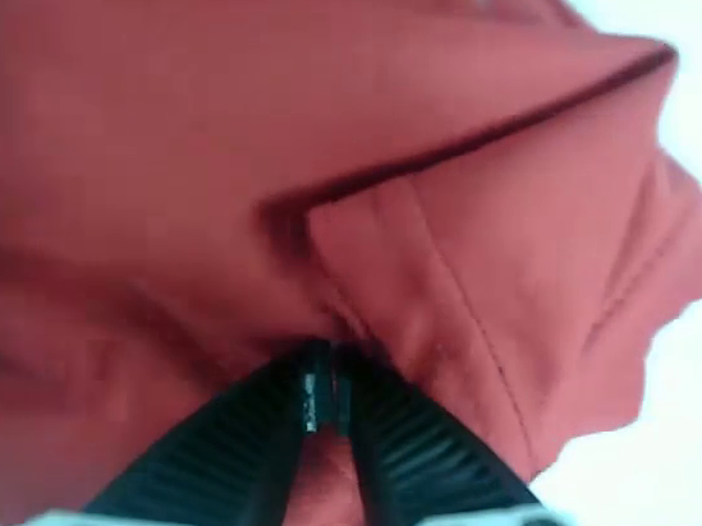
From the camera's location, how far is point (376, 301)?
0.400 ft

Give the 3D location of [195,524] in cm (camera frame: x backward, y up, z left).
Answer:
(-8.0, -3.6, 2.2)

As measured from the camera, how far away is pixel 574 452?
5.60 inches

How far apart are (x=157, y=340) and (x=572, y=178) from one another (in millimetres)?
94

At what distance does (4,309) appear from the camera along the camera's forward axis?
122mm

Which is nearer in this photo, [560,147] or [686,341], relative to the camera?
[560,147]

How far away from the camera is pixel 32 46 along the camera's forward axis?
108 mm

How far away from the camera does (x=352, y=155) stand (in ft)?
0.382

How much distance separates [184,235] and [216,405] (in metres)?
0.036

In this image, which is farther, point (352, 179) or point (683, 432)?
point (683, 432)

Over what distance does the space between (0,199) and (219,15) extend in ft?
0.183

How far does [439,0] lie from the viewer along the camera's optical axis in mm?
110

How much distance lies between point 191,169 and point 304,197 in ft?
0.075

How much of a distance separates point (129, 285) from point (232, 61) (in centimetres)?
5.1

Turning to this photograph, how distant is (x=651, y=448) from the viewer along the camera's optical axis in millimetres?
143

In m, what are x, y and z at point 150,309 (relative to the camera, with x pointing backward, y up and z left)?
(-0.125, -0.010, 0.043)

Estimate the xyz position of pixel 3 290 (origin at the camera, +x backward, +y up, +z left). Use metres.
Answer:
(-0.121, -0.006, 0.072)

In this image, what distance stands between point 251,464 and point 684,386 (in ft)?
0.351

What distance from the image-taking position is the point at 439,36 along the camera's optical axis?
110mm

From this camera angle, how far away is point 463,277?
11.8cm
